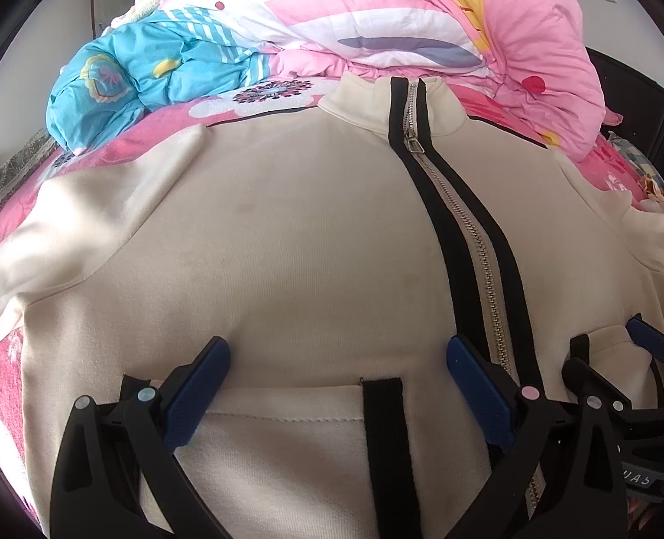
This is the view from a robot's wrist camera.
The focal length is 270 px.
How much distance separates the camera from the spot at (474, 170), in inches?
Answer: about 6 in
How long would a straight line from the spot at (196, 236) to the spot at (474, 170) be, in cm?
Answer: about 18 cm
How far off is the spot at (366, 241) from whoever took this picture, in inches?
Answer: about 4 in
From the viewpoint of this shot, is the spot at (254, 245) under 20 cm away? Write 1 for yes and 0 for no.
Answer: 1
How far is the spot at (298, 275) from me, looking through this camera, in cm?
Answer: about 10 cm
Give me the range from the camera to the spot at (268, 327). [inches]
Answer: about 3 in
